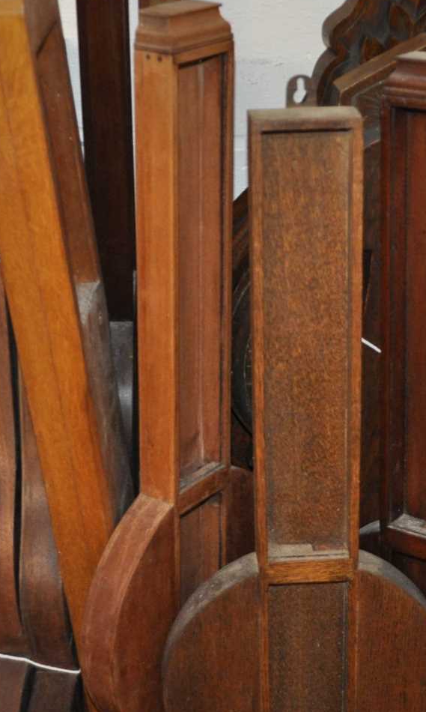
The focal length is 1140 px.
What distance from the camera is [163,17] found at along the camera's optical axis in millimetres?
719

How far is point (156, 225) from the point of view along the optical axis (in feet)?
2.48

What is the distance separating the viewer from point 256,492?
2.53 ft

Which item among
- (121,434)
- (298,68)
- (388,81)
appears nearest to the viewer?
(388,81)

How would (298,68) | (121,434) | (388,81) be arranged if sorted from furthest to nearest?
(298,68), (121,434), (388,81)

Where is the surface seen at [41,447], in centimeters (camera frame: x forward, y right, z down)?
(84, -13, 7)

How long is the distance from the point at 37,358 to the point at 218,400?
153mm

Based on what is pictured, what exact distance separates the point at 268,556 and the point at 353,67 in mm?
491

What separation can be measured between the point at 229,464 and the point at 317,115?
1.03ft

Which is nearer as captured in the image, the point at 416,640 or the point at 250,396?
the point at 416,640

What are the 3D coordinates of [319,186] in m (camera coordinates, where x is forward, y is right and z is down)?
(0.72, 0.07, -0.11)

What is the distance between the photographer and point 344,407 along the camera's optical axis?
76 cm

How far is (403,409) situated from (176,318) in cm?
20

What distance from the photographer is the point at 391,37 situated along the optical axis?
1054 mm

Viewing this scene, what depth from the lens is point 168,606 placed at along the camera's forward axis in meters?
0.87

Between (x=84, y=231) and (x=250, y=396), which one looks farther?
(x=250, y=396)

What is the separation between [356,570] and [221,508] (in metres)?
0.16

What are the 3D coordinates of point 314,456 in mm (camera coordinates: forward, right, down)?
(774, 69, 68)

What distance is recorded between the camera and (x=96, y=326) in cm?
89

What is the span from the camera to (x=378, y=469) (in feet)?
3.46

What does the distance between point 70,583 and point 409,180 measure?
41cm

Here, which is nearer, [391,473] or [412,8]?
[391,473]

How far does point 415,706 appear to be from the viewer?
0.87 m
